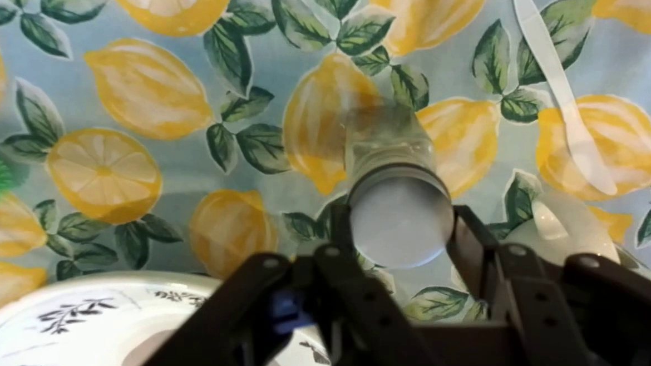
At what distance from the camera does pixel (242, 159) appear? Around 284 mm.
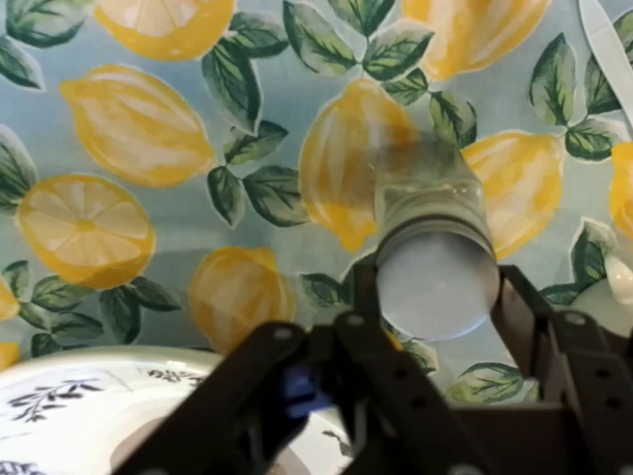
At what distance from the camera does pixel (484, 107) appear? Around 244 mm.
